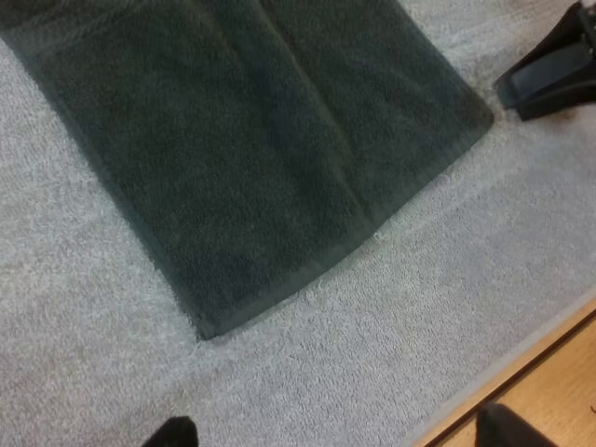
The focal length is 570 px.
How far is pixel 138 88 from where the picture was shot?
301 mm

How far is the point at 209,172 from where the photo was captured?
0.303m

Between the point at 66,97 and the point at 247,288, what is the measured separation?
13.4 cm

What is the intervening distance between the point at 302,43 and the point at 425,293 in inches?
6.48

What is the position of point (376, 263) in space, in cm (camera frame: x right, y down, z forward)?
(3.9, 1.7, 32.8)

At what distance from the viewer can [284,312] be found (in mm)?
301

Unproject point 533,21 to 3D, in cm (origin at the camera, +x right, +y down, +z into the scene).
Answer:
(16.4, -15.6, 42.2)

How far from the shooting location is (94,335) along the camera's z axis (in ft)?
0.884

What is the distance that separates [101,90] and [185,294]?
0.378 feet

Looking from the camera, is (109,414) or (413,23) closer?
(109,414)

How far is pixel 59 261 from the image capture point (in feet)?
0.905

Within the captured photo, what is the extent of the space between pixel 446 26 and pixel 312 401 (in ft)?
0.880

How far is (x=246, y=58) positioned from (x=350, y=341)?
170 millimetres

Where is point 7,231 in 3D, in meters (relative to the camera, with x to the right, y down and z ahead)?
(-0.145, -0.001, 0.274)

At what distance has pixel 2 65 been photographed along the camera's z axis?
0.289 meters

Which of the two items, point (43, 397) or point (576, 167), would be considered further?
point (576, 167)

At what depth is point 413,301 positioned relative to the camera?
32.8 centimetres

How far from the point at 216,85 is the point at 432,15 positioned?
6.69 inches

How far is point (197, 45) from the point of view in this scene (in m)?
0.318

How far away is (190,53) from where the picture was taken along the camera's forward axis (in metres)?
0.315
